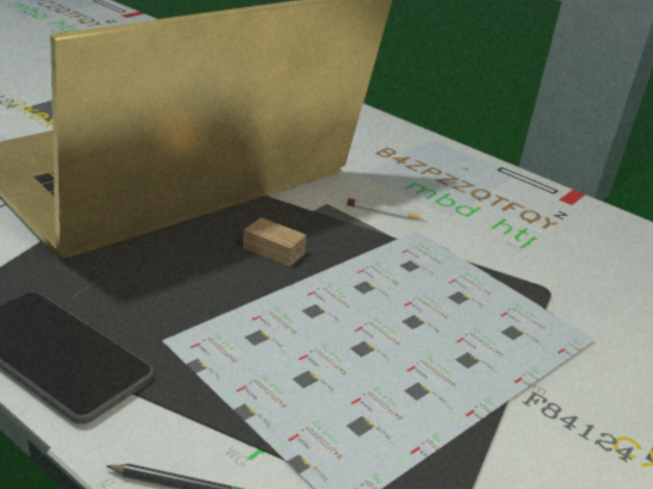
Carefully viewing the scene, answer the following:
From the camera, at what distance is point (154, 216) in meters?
0.729

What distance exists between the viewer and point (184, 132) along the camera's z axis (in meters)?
0.686

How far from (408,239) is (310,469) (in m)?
0.315

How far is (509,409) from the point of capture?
58.5 centimetres

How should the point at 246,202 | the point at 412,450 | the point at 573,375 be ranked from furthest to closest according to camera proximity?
the point at 246,202 > the point at 573,375 > the point at 412,450

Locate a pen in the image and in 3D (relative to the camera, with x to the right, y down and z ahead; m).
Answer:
[180,482], at (-0.092, 0.151, 0.491)

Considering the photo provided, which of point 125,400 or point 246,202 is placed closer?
point 125,400

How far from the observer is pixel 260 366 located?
23.48 inches

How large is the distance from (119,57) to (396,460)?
36.0cm

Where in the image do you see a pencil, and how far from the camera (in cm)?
[382,209], 81.3 cm

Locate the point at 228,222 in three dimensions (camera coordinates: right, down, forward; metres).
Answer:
(-0.096, -0.022, 0.769)

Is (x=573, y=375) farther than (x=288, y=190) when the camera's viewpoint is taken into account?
No

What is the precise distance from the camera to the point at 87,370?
1.851ft

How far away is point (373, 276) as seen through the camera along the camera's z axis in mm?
714

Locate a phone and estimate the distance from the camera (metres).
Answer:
(57, 356), 0.574 metres

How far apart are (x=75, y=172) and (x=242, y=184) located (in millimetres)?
188

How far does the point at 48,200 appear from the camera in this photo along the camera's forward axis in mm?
748

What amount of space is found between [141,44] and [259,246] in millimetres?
211

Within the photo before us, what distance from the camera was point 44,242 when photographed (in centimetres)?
70.5

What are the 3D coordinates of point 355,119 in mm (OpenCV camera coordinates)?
(31, -133, 834)
